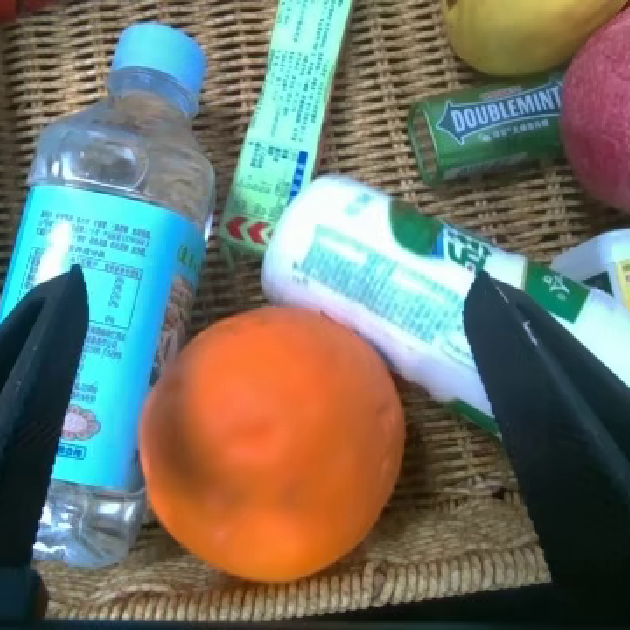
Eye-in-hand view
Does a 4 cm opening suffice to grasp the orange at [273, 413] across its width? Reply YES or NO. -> NO
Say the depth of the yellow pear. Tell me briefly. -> 19.4 cm from the camera.
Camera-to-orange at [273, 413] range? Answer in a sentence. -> It's about 14.5 cm away.
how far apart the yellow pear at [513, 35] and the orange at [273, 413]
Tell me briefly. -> Approximately 15.7 cm.
